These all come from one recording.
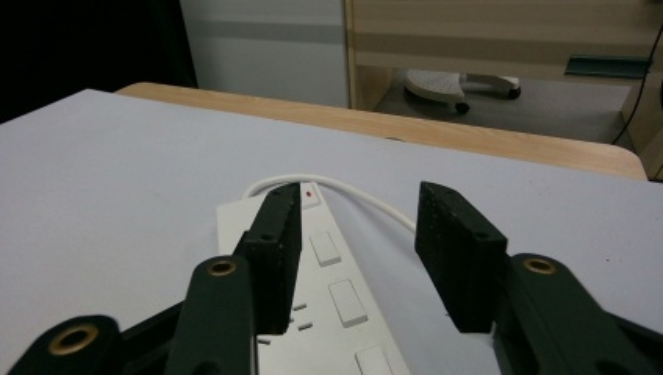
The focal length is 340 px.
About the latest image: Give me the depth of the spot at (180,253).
Approximately 10.5 inches.
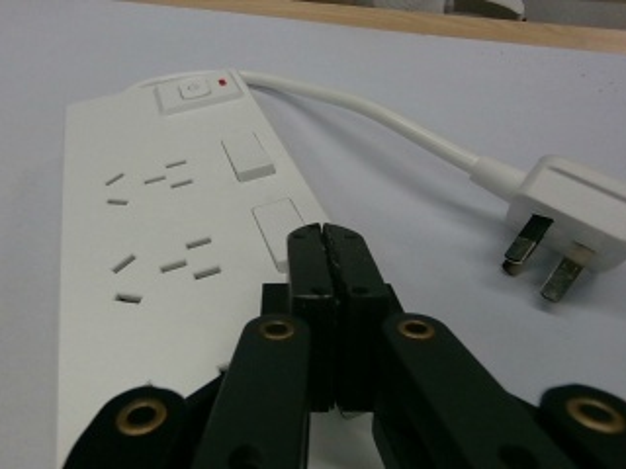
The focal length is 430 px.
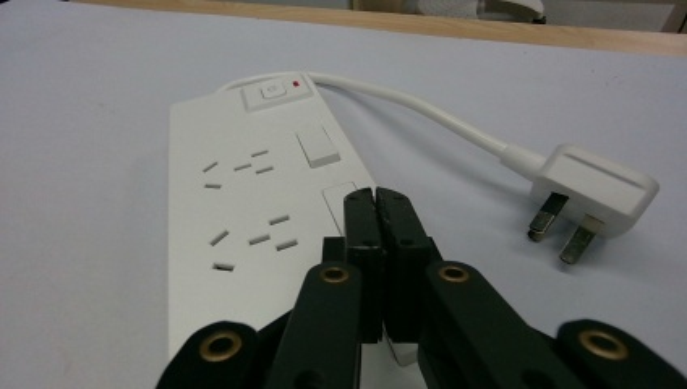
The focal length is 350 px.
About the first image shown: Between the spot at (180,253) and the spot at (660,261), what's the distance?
Approximately 13.4 inches.
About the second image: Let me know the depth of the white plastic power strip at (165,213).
Approximately 5.5 inches.
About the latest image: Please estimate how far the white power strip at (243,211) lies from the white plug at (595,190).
Approximately 5.1 inches.
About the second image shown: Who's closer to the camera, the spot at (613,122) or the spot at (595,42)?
The spot at (613,122).
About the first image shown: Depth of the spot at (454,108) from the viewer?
Approximately 67.0 inches.
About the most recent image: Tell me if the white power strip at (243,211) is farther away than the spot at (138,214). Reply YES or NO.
NO.
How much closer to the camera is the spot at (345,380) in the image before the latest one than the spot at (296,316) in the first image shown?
4.4 inches.
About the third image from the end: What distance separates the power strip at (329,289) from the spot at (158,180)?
Approximately 9.5 inches.
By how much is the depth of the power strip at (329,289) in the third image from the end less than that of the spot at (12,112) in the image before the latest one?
1.4 inches.
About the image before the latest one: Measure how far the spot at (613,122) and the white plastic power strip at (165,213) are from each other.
Approximately 8.3 inches.
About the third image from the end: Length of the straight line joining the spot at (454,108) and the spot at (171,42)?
Approximately 52.9 inches.
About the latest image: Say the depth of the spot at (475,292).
Approximately 2.6 inches.
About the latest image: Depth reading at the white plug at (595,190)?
Approximately 4.9 inches.
